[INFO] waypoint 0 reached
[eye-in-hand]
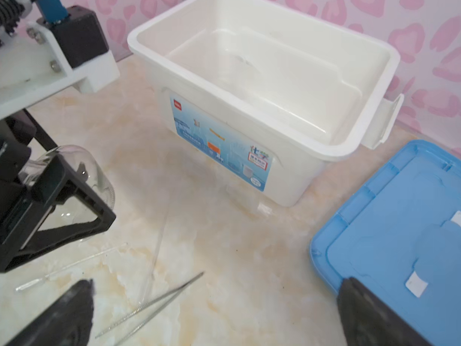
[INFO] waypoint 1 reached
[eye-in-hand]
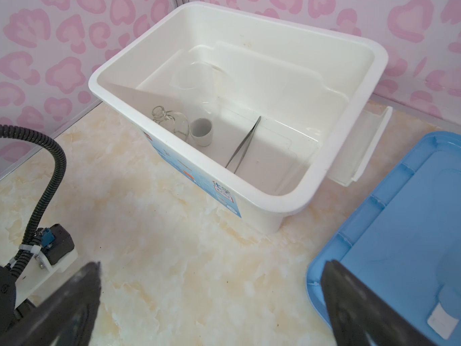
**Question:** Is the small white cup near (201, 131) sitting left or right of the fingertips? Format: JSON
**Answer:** {"result": "left"}

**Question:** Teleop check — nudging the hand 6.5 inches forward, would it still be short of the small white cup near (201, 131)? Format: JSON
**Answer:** {"result": true}

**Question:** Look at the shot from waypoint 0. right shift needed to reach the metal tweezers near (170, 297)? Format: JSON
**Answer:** {"result": false}

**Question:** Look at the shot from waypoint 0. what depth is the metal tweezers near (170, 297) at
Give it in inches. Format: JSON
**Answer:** {"result_in": 12.7}

